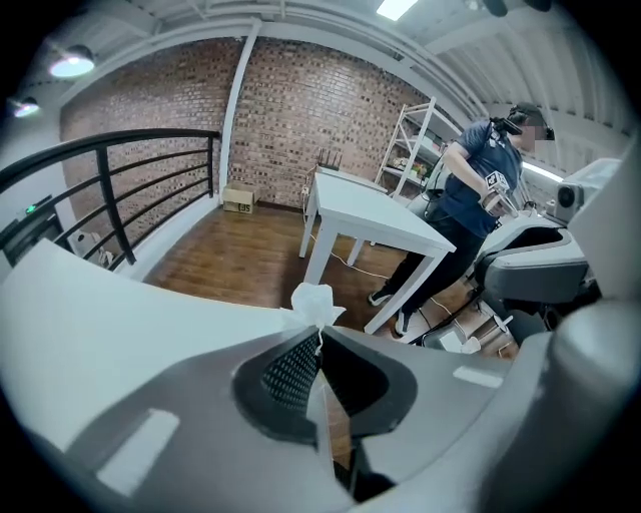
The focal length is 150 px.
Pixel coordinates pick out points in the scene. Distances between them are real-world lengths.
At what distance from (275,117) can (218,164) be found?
1020mm

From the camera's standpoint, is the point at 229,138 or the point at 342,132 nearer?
the point at 229,138

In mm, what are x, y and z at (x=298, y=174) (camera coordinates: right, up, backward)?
(-325, 1155, -2029)

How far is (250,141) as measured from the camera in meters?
1.651

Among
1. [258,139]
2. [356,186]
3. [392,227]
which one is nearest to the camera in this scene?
[392,227]

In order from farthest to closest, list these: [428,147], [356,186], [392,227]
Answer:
[428,147]
[356,186]
[392,227]

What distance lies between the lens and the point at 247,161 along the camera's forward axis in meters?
1.804

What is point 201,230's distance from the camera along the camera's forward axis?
4.549 feet

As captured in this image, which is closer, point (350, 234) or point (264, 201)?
point (350, 234)

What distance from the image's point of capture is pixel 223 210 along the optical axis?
6.003ft

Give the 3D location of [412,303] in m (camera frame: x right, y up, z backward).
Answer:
(0.685, -0.367, -1.019)

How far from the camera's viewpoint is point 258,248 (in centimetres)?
142.0

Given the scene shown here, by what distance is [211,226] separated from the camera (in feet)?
4.873

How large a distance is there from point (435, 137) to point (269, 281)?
243.4 cm

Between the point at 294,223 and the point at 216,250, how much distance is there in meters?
1.054

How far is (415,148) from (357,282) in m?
1.675

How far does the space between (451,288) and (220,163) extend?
3684mm

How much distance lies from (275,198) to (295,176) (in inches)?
17.87

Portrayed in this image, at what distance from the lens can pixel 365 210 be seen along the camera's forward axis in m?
0.532

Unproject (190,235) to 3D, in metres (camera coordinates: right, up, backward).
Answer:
(-1.348, 0.193, -1.277)

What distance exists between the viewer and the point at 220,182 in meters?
1.792

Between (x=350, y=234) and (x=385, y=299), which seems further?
(x=385, y=299)

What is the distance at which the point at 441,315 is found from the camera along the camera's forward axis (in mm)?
1326
